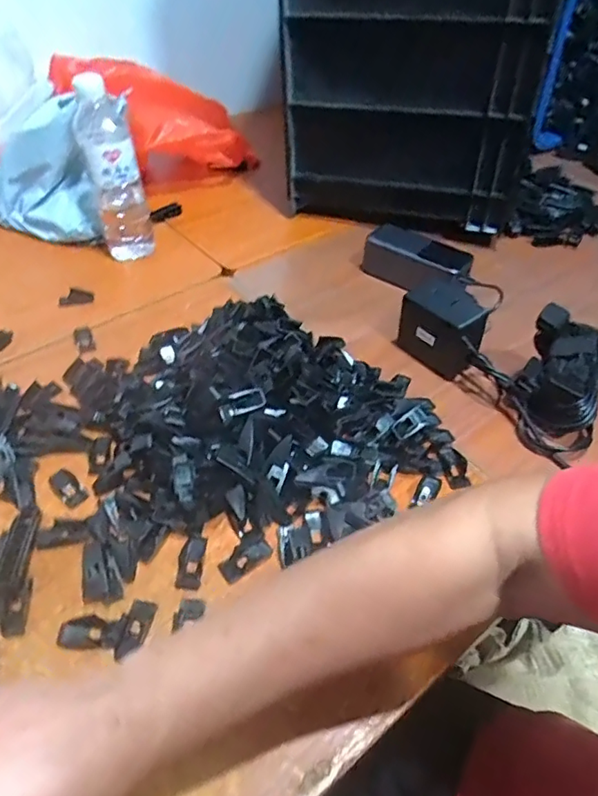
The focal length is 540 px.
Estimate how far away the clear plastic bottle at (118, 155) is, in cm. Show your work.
Edges: (89, 72), (130, 261)
Physical span ~ 23.7 cm
Apparent span = sqrt((130 - 89)**2 + (261 - 72)**2) = 193 px
Depth = focal length * physical span / apparent span = 540 * 23.7 / 193 = 66.3 cm
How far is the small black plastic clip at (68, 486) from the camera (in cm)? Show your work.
Edges: (55, 472), (79, 505)
Physical span ~ 3.5 cm
Apparent span = sqrt((79 - 55)**2 + (505 - 472)**2) = 41 px
Depth = focal length * physical span / apparent span = 540 * 3.5 / 41 = 46.1 cm
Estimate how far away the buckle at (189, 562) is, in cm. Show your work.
Edges: (195, 534), (186, 590)
Physical span ~ 4.3 cm
Apparent span = sqrt((195 - 186)**2 + (590 - 534)**2) = 57 px
Depth = focal length * physical span / apparent span = 540 * 4.3 / 57 = 40.7 cm
